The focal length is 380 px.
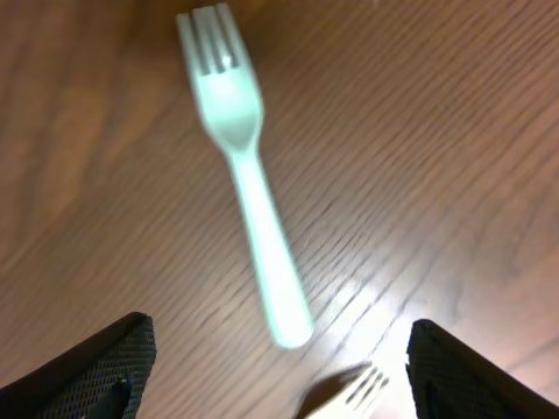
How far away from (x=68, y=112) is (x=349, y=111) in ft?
0.40

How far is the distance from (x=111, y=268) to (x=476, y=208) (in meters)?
0.18

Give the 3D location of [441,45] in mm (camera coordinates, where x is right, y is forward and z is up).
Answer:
(68, 158, 69)

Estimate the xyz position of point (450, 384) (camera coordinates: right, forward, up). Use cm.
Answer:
(3.4, 7.5, -3.5)

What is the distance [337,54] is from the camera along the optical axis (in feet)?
0.52

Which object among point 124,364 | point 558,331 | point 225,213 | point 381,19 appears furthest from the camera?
point 558,331

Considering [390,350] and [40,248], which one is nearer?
[40,248]

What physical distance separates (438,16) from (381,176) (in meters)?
0.07

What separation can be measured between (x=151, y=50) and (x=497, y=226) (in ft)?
0.58

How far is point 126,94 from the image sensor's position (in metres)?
0.16

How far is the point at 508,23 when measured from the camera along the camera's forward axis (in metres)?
0.16

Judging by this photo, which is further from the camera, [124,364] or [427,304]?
[427,304]

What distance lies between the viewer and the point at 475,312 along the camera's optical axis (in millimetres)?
196

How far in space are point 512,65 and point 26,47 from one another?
0.21 meters

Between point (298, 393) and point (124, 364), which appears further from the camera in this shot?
point (298, 393)

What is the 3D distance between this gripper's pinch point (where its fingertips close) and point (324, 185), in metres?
0.10

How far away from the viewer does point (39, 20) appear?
0.15 meters

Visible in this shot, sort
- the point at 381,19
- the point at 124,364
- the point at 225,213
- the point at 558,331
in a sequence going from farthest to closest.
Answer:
1. the point at 558,331
2. the point at 225,213
3. the point at 381,19
4. the point at 124,364

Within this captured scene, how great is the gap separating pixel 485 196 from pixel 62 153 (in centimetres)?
19.6

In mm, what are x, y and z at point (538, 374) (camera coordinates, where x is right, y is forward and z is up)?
(144, 209, -92)

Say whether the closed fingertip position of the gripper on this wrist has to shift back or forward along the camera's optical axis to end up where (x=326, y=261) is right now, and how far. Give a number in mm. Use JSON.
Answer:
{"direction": "forward", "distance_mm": 91}

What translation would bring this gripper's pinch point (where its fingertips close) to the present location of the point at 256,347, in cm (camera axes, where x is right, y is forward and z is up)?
(-1.2, 10.6, -3.9)

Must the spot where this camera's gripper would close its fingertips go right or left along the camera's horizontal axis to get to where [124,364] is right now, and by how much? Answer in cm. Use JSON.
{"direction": "left", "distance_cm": 3.4}

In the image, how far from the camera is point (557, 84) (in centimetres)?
16.3

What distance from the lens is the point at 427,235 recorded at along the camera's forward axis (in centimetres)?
18.3

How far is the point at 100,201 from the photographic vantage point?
175mm

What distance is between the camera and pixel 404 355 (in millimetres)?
204
